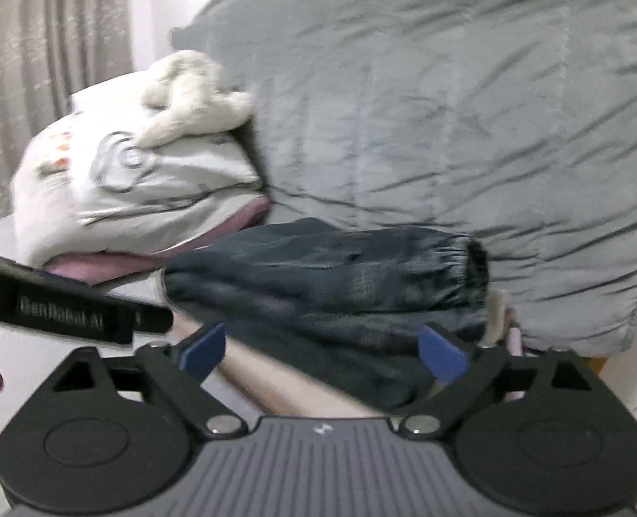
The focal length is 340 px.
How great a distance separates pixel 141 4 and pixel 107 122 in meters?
2.187

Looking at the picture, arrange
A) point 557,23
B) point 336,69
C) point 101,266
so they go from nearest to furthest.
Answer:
1. point 557,23
2. point 336,69
3. point 101,266

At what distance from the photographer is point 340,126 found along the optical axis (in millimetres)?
474

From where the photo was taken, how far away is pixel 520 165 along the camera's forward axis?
276mm

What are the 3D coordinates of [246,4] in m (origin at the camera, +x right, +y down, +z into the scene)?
(-0.191, -0.655, 0.676)

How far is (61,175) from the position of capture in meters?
0.542

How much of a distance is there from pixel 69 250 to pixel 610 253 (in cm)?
75.7

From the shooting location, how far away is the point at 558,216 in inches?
9.92

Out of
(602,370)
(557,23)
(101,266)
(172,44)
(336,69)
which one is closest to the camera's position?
(557,23)

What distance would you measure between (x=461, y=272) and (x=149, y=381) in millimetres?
168

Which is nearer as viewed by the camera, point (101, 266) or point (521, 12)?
point (521, 12)

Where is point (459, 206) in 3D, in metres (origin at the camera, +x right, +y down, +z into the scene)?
(0.152, -0.055, 0.340)

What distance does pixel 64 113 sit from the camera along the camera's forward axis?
1701mm

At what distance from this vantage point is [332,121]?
484 millimetres

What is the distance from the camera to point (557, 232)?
0.256 metres

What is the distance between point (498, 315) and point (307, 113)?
17.18 inches

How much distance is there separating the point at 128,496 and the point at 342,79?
0.527 meters

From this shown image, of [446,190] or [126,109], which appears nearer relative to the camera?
[446,190]

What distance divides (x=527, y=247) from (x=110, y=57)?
2711mm

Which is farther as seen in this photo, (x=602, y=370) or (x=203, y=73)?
(x=203, y=73)

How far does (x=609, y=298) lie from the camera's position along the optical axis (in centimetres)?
22.0

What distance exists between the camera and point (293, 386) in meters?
0.195

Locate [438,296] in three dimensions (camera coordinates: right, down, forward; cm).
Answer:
(6.6, 2.1, 17.8)
